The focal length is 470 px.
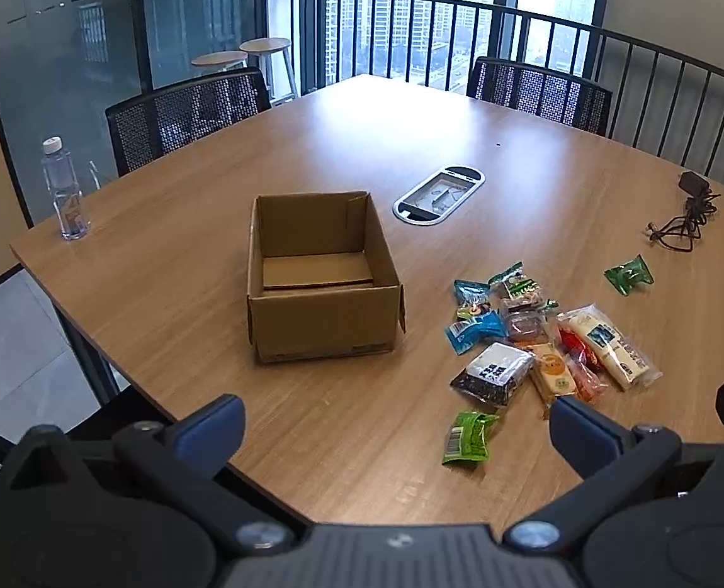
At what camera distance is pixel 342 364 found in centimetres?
50.8

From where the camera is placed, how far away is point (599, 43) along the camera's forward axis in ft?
5.081

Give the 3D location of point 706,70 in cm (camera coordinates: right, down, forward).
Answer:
(130.5, -87.0, 128.9)

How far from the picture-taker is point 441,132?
1.026 meters

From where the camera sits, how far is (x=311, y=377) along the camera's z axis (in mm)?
493

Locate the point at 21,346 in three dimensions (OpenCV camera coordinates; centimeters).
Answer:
(-133.0, 20.3, 146.1)

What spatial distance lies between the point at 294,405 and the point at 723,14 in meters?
2.033

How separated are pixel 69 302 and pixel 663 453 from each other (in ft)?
2.274

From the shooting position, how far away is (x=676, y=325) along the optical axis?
553mm

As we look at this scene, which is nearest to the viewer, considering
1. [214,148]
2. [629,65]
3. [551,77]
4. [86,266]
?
[86,266]

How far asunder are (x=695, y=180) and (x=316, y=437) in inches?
38.66

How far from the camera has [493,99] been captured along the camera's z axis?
1343mm

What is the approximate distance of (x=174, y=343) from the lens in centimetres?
52.7

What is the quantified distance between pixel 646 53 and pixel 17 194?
2.739 metres

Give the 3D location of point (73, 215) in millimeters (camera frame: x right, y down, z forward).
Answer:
(-487, -129, 674)

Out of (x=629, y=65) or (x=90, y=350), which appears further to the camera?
(x=629, y=65)

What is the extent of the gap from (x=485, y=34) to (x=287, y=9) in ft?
4.059

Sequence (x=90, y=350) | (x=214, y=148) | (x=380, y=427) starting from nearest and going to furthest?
(x=380, y=427)
(x=90, y=350)
(x=214, y=148)

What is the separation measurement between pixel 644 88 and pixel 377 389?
5.870ft

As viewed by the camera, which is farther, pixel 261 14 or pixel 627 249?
pixel 261 14

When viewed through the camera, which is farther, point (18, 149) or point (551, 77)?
point (18, 149)

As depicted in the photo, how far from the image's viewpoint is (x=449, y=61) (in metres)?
2.010

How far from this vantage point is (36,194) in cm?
176.9
